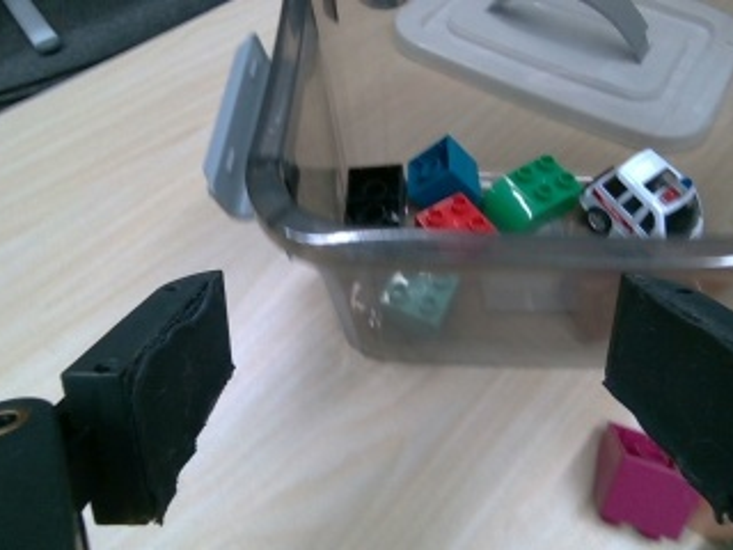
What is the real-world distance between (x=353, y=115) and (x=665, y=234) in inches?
8.31

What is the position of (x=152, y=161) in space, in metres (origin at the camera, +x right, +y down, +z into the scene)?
(-0.143, -0.076, 0.334)

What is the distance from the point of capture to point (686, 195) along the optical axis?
25.1cm

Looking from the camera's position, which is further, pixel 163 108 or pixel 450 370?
pixel 163 108

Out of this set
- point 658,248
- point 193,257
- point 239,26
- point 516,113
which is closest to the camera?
point 658,248

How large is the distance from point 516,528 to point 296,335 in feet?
0.454

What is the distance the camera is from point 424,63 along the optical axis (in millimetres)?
373

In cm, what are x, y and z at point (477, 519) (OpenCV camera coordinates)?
(4.9, 10.7, 21.7)

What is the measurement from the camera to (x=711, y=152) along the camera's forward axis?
32.3cm

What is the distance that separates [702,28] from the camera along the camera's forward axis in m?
0.378

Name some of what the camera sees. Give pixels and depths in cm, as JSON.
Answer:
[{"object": "white toy car", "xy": [644, 193], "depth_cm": 25.3}]

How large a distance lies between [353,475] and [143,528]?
0.095m

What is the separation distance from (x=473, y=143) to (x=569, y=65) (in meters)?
0.102

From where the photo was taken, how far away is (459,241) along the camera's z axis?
136mm

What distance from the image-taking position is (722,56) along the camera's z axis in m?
0.360

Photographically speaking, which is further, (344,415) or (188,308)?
(344,415)

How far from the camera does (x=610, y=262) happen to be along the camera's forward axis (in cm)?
13.2

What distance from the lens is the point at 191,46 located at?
0.397 meters
